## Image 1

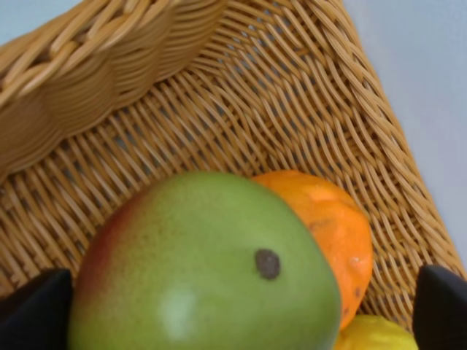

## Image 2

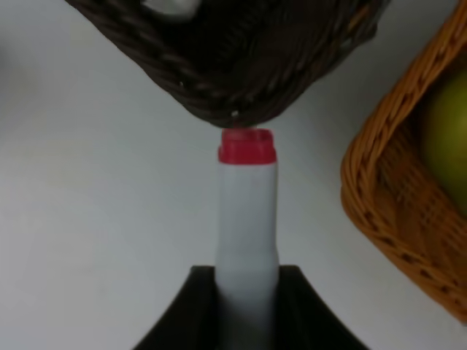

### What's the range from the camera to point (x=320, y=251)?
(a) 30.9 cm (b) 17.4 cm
a

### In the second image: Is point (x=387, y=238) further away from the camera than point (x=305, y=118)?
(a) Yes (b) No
b

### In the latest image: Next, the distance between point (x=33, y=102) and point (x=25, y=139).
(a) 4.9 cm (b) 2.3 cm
b

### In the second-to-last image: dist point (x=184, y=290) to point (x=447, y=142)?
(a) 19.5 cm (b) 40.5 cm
a

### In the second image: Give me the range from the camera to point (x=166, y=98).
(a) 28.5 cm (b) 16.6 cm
a

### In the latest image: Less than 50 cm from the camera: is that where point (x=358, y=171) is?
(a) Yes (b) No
a

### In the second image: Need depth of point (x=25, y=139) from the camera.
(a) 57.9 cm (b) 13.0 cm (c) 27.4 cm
c

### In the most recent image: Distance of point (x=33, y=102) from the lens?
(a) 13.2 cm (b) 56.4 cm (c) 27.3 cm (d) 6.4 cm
c

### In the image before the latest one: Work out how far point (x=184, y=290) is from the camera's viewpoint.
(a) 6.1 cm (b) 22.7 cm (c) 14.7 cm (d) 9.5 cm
d

